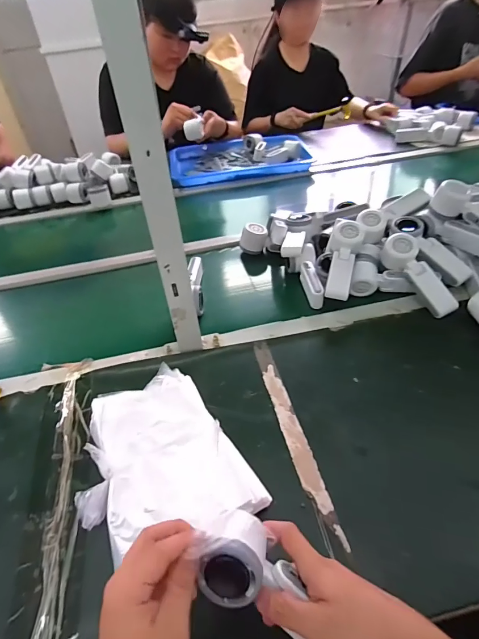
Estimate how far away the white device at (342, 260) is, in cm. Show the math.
Edge pixels: (351, 220), (330, 298)
Real size ≈ 15.2 cm
Size in pixels = √((351 - 330)² + (298 - 220)²) = 81 px
Focal length ≈ 380 px
Distance from the camera = focal length · real size / size in pixels = 380 · 15.2 / 81 = 71.3 cm
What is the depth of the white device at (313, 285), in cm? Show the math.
Edge pixels: (302, 262), (321, 308)
Real size ≈ 9.7 cm
Size in pixels = √((321 - 302)² + (308 - 262)²) = 50 px
Distance from the camera = focal length · real size / size in pixels = 380 · 9.7 / 50 = 73.7 cm
